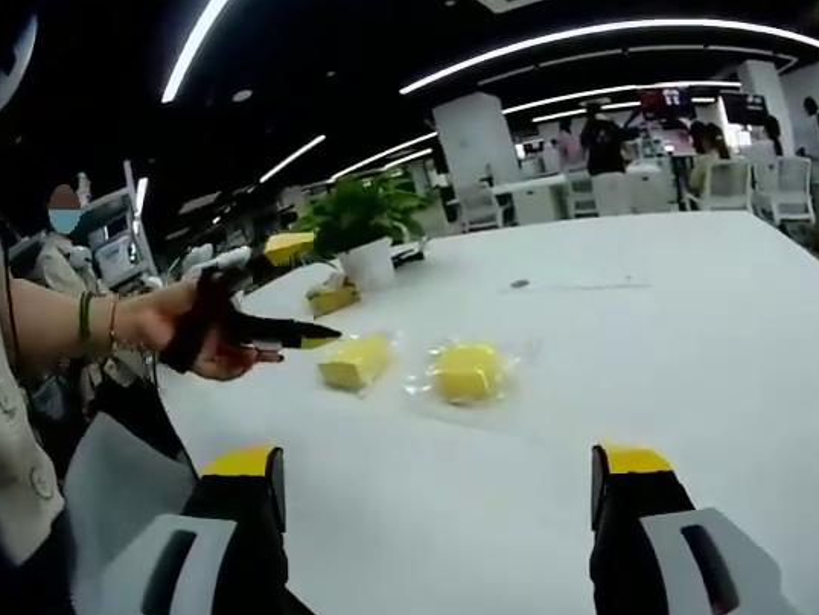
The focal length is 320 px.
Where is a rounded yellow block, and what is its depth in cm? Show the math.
Position in the image: (468, 369)
Opposite edges: (434, 373), (503, 373)
Size in the image = 503 - 434 = 69 px
Real size ≈ 7.6 cm
Distance = focal length × real size / size in the image = 320 × 7.6 / 69 = 35.2 cm
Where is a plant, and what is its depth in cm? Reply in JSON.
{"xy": [369, 209], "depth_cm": 80.3}
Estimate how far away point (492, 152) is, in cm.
530.1
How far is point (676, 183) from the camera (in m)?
2.436
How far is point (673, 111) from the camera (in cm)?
206.0
